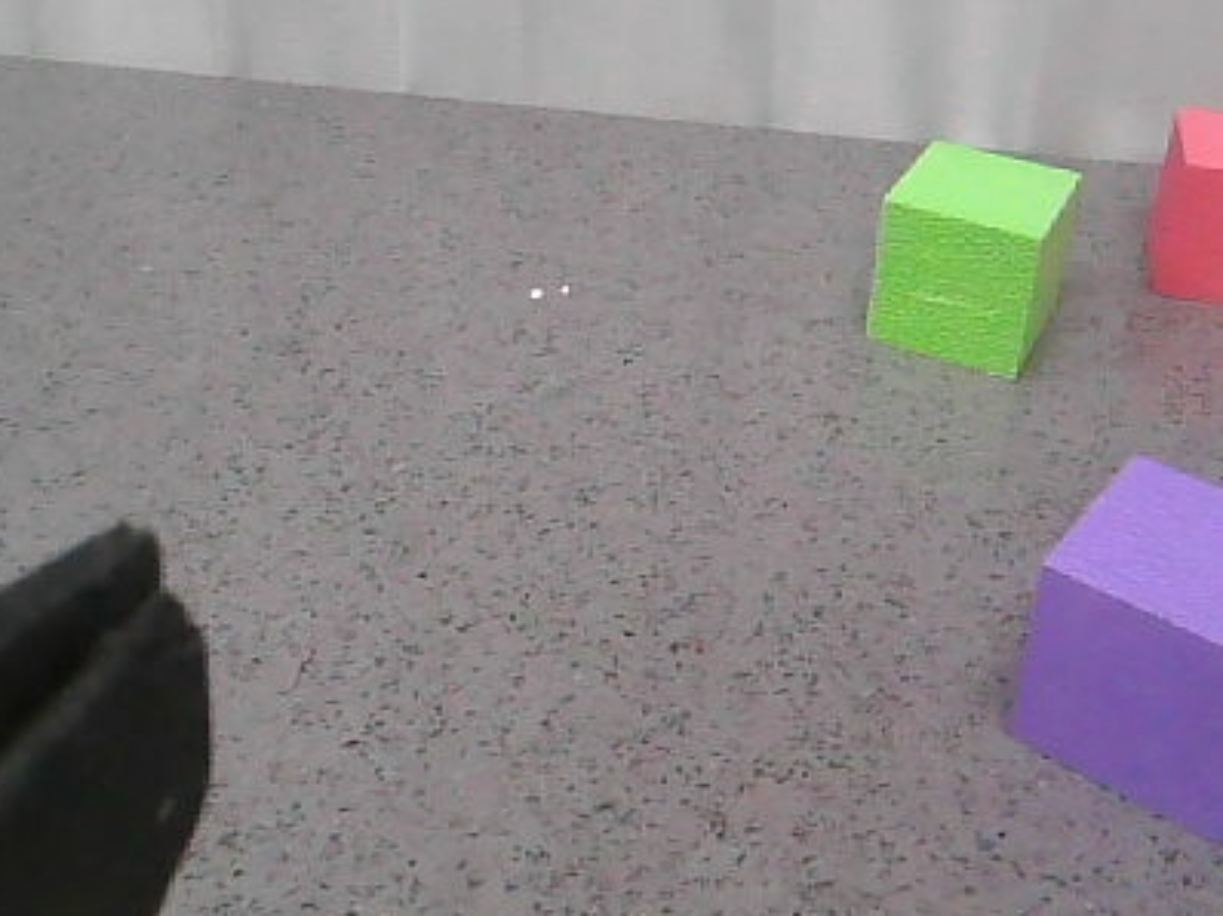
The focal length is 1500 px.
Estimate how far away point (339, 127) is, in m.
0.708
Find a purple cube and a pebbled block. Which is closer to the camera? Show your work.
Purple cube: at (1141, 696), depth ≈ 37.0 cm
Pebbled block: at (975, 229), depth ≈ 53.4 cm
Depths: 37.0 < 53.4
Closer to the camera: purple cube
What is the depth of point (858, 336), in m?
0.575
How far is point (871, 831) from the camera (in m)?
0.372
